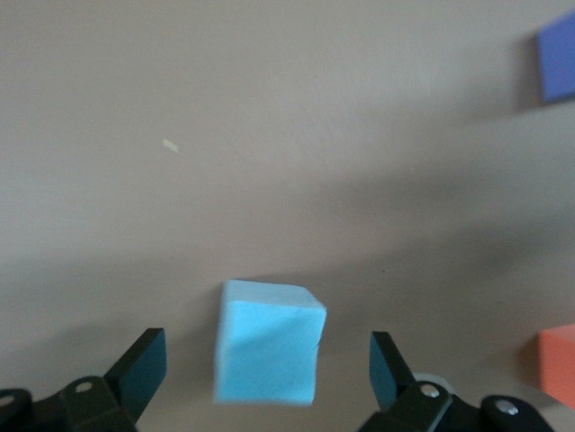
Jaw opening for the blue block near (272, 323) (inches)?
To grasp the blue block near (272, 323), the gripper must open about 2.2 inches.
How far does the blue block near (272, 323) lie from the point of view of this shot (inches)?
Relative to the camera, the blue block near (272, 323) sits at a depth of 7.5 inches.
